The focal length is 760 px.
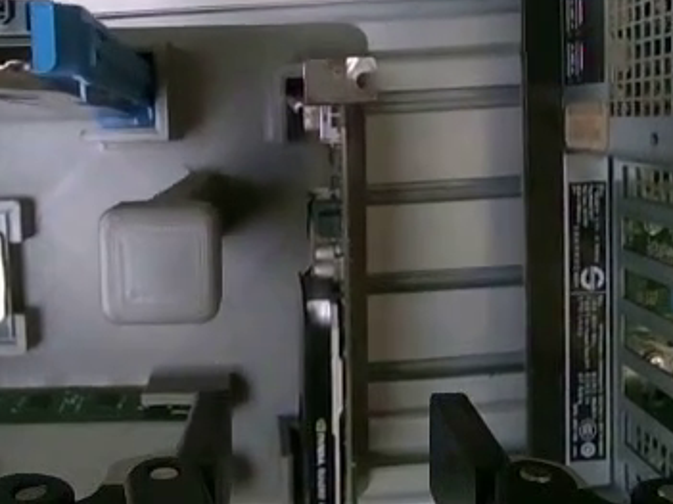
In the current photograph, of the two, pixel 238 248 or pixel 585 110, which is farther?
pixel 238 248

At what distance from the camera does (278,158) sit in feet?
1.05

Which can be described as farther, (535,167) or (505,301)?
(505,301)

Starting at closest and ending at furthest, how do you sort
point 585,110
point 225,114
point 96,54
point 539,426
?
1. point 96,54
2. point 585,110
3. point 225,114
4. point 539,426

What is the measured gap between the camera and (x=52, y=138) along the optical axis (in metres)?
0.31

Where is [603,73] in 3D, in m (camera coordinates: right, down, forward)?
(0.096, -0.064, 0.274)

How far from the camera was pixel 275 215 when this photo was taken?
32.3 centimetres

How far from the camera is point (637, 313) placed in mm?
308

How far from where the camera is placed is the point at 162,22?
31.2 cm

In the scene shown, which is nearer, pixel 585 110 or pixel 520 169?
pixel 585 110

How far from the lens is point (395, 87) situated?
32.4 cm

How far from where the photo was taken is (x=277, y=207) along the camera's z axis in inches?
12.68

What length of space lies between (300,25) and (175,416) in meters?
0.17

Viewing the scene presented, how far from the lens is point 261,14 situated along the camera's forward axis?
315 millimetres

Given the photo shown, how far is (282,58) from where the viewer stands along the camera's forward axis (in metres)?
0.31

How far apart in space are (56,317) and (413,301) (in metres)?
0.15

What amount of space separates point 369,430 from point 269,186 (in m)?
0.12

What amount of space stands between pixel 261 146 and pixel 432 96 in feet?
0.25

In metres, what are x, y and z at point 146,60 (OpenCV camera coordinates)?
(-0.070, -0.071, 0.271)

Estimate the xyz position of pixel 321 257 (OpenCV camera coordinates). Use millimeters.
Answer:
(-5, 2, 257)

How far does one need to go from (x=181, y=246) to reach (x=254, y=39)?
0.16 m

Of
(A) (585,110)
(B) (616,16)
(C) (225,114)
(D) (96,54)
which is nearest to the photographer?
(D) (96,54)

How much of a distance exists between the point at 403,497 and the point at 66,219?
0.636ft
